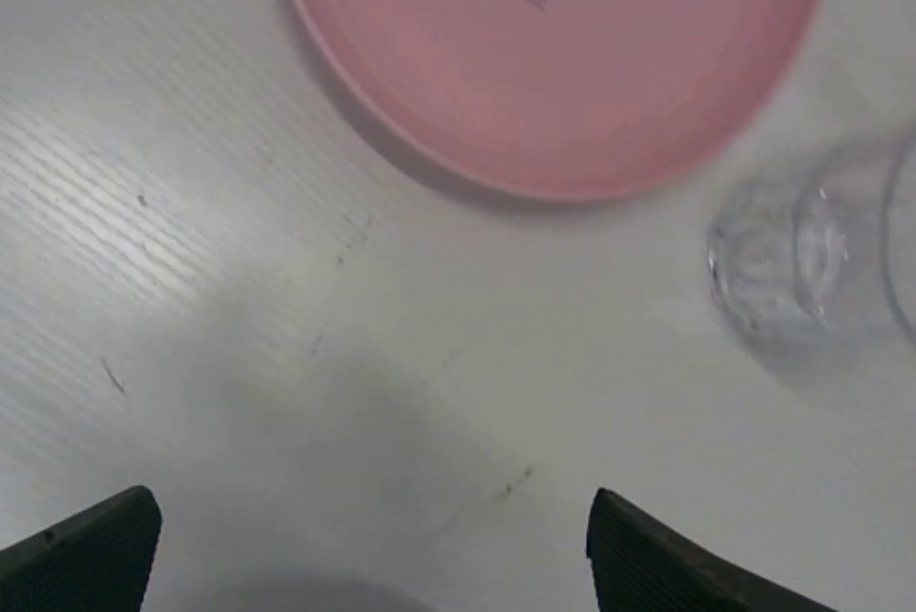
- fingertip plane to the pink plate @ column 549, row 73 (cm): 18.1
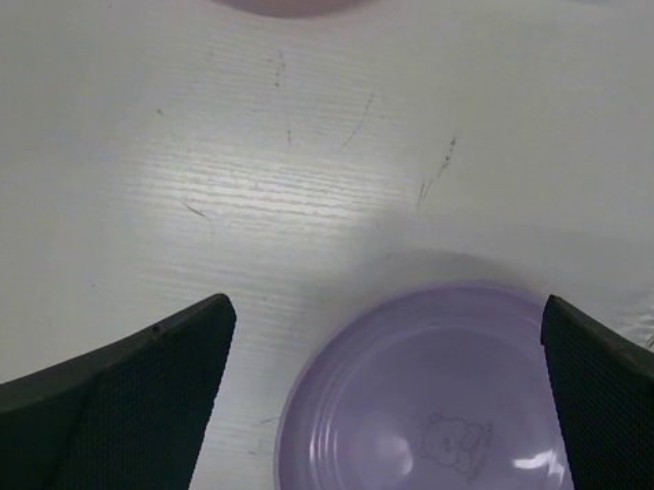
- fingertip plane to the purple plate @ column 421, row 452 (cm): 2.2
